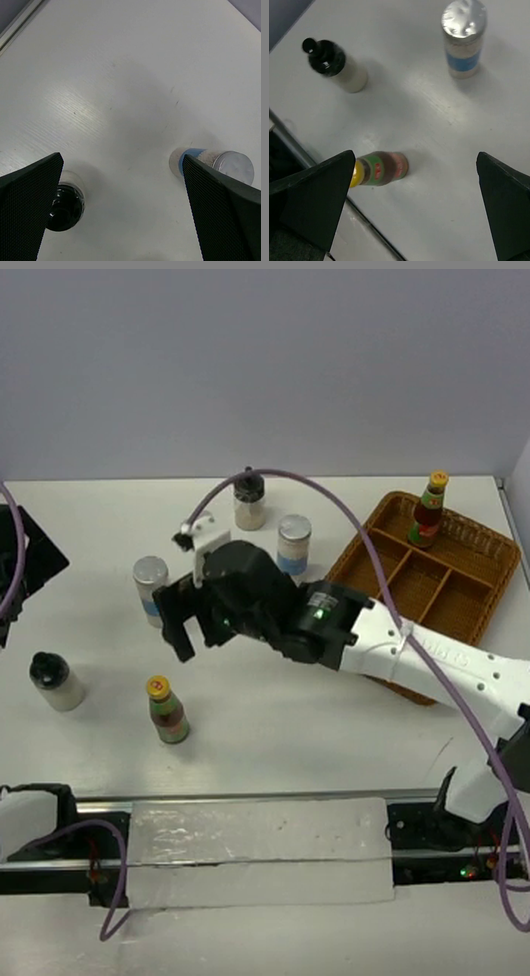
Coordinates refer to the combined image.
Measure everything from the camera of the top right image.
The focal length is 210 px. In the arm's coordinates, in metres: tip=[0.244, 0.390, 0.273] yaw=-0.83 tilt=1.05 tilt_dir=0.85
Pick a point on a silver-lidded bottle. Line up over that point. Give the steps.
Silver-lidded bottle: pixel (463, 37)
Where the gripper would land: (447, 162)
Gap right in the picture ≈ 0.037 m
Gap up in the picture ≈ 0.150 m
Picture right, in the arm's axes = (cos(yaw), sin(yaw)) = (cos(-0.83), sin(-0.83)) = (0.675, -0.738)
Picture up, in the arm's axes = (-sin(yaw), cos(yaw)) = (0.738, 0.675)
Move = gap right * picture right + gap up * picture up = 0.037 * (0.675, -0.738) + 0.150 * (0.738, 0.675) = (0.136, 0.074) m
Goal = tip + move = (0.244, 0.390) + (0.136, 0.074) = (0.380, 0.464) m
Length of the move = sqrt(0.136^2 + 0.074^2) = 0.155 m
Lined up before the move (within 0.02 m)? 0.155 >= 0.02, so no
